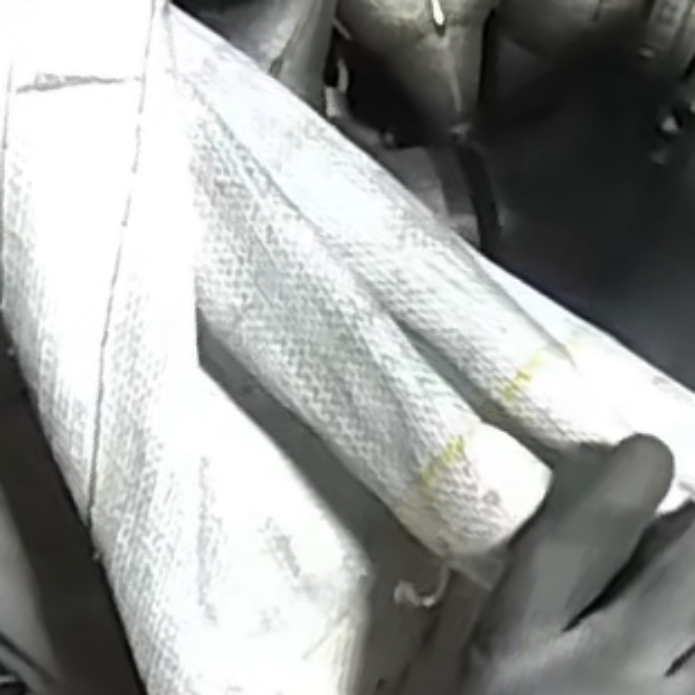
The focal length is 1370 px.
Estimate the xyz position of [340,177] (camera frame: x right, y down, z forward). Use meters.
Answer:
(-0.002, -0.043, 0.344)

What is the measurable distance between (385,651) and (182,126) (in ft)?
0.509

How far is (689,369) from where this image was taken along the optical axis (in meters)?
0.567

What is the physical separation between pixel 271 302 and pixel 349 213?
30 mm

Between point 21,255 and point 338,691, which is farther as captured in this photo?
point 338,691

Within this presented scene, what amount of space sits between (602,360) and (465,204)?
24.5 centimetres

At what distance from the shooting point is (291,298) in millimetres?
336

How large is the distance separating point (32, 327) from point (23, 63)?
6.4 cm

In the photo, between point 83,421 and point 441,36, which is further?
point 441,36

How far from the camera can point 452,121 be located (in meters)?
0.638

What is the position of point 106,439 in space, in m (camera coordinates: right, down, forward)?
(-0.060, 0.023, 0.341)

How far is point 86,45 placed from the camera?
1.078 ft

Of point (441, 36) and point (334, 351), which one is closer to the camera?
point (334, 351)

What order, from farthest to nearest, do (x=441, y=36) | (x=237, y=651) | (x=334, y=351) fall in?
(x=441, y=36) → (x=237, y=651) → (x=334, y=351)

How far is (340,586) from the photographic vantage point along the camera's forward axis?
14.79 inches

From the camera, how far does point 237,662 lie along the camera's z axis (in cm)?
36.9

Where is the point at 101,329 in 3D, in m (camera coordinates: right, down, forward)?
(-0.060, -0.004, 0.337)

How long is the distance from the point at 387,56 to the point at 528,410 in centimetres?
32.3

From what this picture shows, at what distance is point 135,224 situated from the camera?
0.334 m

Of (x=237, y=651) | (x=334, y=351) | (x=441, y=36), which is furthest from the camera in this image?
(x=441, y=36)

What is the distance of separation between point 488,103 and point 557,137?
43mm

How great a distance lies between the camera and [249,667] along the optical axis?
37.0 centimetres

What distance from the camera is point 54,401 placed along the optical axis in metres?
0.341
